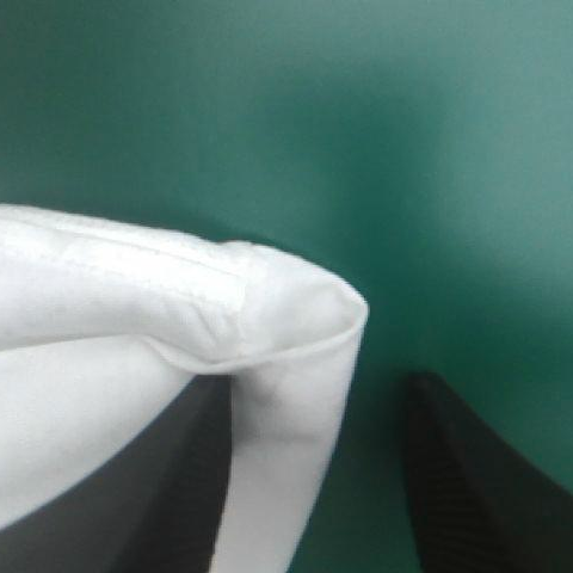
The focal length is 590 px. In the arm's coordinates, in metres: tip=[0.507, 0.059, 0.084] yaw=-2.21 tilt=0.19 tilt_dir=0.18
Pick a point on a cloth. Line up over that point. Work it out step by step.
Cloth: pixel (75, 322)
Going straight down, the gripper lands at: (317, 414)
Offset right in the image ≈ -0.046 m
Offset up in the image ≈ 0.020 m
Image right, in the arm's axes = (cos(yaw), sin(yaw)) = (cos(-2.21), sin(-2.21)) = (-0.597, -0.803)
Image up, in the arm's axes = (-sin(yaw), cos(yaw)) = (0.803, -0.597)
Move = offset right × image right + offset up × image up = -0.046 × (-0.597, -0.803) + 0.020 × (0.803, -0.597) = (0.044, 0.025) m
New position = tip + move = (0.507, 0.059) + (0.044, 0.025) = (0.551, 0.084) m
Distance to move = √(0.044² + 0.025²) = 0.051 m
Lined up before the move (within 0.02 m)? 0.051 ≥ 0.02, so no
